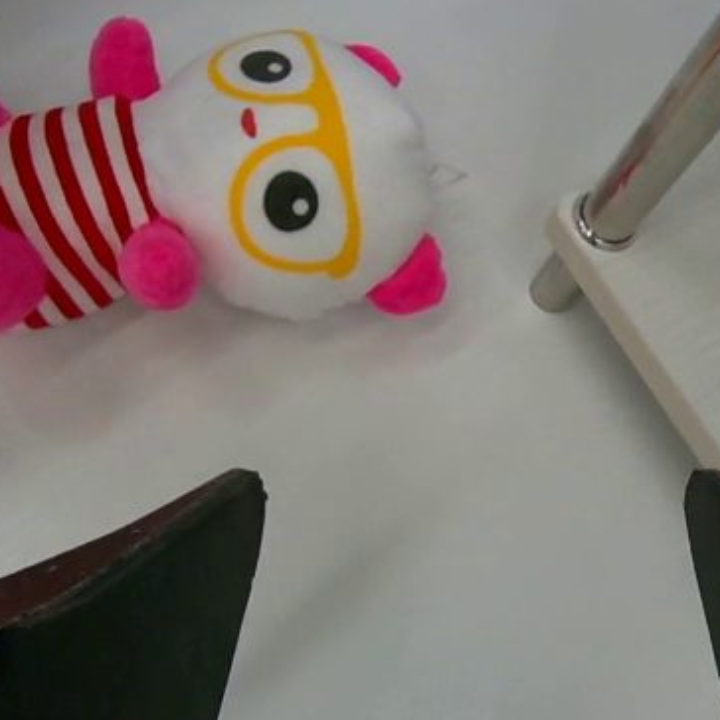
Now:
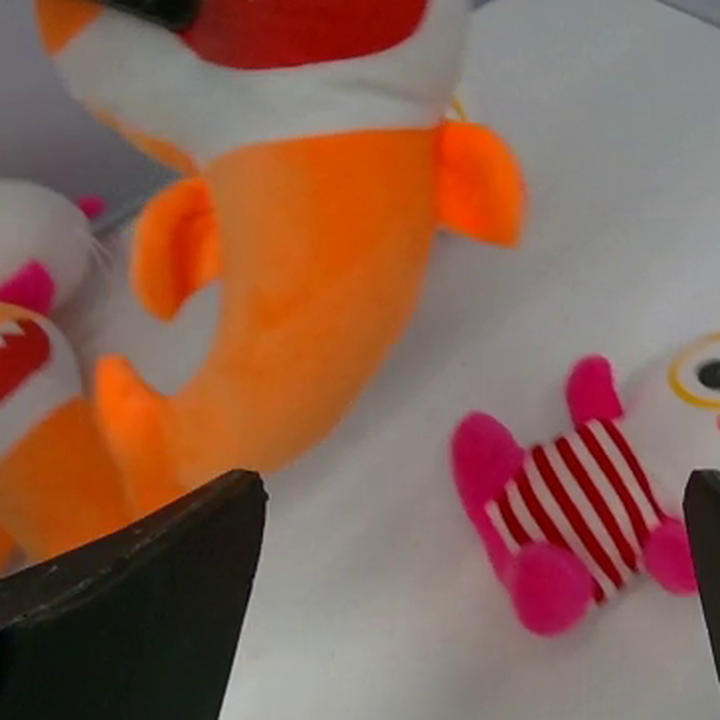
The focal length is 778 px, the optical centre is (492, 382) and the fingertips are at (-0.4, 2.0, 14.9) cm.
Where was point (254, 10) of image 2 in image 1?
out of view
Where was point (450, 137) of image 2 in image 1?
out of view
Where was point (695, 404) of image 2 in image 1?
[225, 92]
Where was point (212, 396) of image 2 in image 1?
out of view
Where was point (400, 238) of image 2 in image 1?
out of view
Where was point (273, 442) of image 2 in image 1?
out of view
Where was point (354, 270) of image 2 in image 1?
out of view
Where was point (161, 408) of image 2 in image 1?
out of view
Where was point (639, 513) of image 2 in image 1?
[124, 206]
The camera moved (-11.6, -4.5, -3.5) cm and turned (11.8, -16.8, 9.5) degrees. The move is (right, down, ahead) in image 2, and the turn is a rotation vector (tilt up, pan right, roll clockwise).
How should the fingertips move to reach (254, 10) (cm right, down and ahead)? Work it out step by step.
Match in image 1: out of view, so can't triangulate
Estimated depth ≈ 19.9 cm
Right of the camera = (x − centre x) × depth ÷ focal length = (254 − 492) × 19.9 ÷ 778 = -6.1 cm
Down from the camera = (y − centre y) × depth ÷ focal length = (10 − 382) × 19.9 ÷ 778 = -9.5 cm
Offset = (right, down, depth) − fingertips = (-6.1, -9.5, 19.9) − (-0.4, 2.0, 14.9) = (-5.7, -11.5, 5.0) cm
Between the fingers? no
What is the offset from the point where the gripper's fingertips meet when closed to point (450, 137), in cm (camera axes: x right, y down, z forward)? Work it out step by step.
Match in image 1: out of view, so can't triangulate
Estimated depth ≈ 23.5 cm
Right of the camera = (x − centre x) × depth ÷ focal length = (450 − 492) × 23.5 ÷ 778 = -1.3 cm
Down from the camera = (y − centre y) × depth ÷ focal length = (137 − 382) × 23.5 ÷ 778 = -7.4 cm
Offset = (right, down, depth) − fingertips = (-1.3, -7.4, 23.5) − (-0.4, 2.0, 14.9) = (-0.9, -9.4, 8.6) cm
Between the fingers? no
